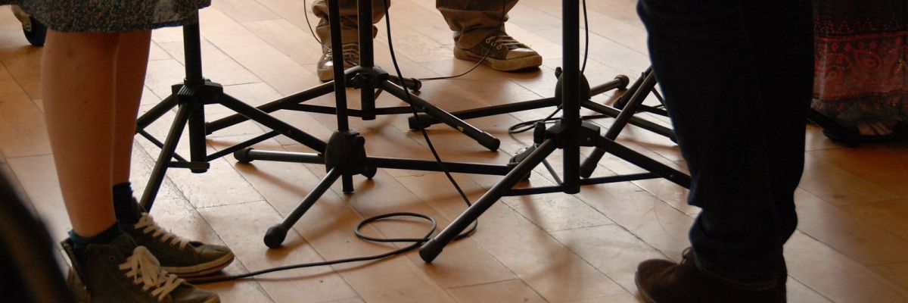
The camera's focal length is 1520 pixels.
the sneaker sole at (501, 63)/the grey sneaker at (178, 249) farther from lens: The sneaker sole.
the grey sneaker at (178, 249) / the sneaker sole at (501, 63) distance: 1.751 m.
